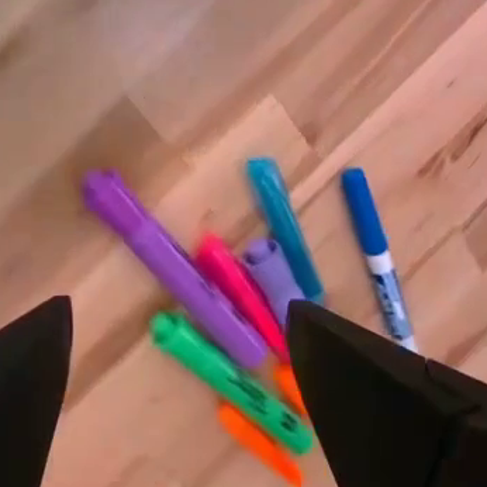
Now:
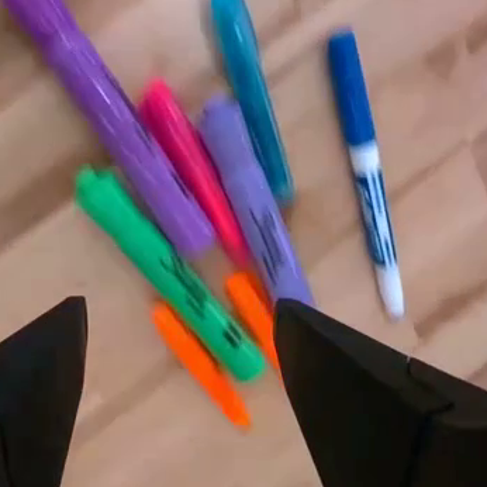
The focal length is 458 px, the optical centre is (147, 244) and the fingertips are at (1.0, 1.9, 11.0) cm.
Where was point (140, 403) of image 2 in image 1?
[212, 483]
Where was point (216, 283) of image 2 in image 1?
[270, 383]
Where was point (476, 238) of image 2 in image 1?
[471, 298]
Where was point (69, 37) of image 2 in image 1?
[145, 225]
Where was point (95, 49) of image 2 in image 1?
[160, 224]
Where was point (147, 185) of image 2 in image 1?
[211, 322]
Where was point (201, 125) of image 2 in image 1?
[248, 263]
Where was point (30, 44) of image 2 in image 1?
[106, 225]
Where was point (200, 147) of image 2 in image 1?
[249, 281]
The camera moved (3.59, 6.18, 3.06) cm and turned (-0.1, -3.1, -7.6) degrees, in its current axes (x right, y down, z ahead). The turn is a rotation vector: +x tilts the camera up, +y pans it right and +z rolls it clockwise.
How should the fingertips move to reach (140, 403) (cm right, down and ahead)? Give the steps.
Match in image 1: (212, 483)
Lens distortion: small
With the camera's turn undone = (212, 483) rotated by (0.1, 3.1, 7.6) degrees = (205, 492)
Parallax in y = 492 - 403 = 89 px
Pixels from centre = 492 - 244 = 248 px
Depth = (focal length × move down - pixels from centre × move ahead) / parallax = (458 × 6.18 - 248 × 3.06) / 89 = (2830.44 - 758.88) / 89 = 2071.56 / 89 = 23.3 cm
Right of the camera = (x - centre x) × depth / focal length = (140 - 147) × 23.3 / 458 = -0.4 cm
Down from the camera = (y - centre y) × depth / focal length = (403 - 244) × 23.3 / 458 = 8.1 cm
From the fingertips = (right, down, depth) - fingertips = (-0.4, 8.1, 23.3) - (1.0, 1.9, 11.0) = (-1.4, 6.2, 12.3) cm
Between the fingers? no
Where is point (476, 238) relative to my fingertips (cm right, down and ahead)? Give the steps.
Match in image 1: (471, 298)
Lens distortion: small
With the camera's turn undone = (471, 298) rotated by (0.1, 3.1, 7.6) degrees = (499, 345)
Parallax in y = 345 - 238 = 107 px
Pixels from centre = 345 - 244 = 101 px
Depth = (focal length × move down - pixels from centre × move ahead) / parallax = (458 × 6.18 - 101 × 3.06) / 107 = (2830.44 - 309.06) / 107 = 2521.38 / 107 = 23.6 cm
Right of the camera ≈ 17.2 cm
Down from the camera ≈ -0.3 cm
From the fingertips = (right, down, depth) - fingertips = (17.2, -0.3, 23.6) - (1.0, 1.9, 11.0) = (16.2, -2.2, 12.6) cm
Between the fingers? no
